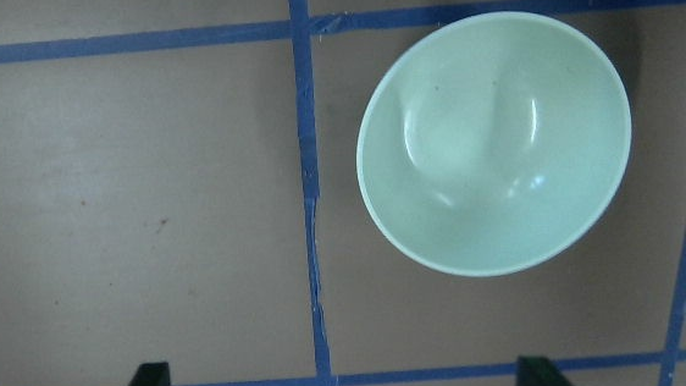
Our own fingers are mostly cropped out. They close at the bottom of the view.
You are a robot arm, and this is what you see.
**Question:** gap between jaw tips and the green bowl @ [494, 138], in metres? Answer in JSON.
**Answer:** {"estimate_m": 0.216}

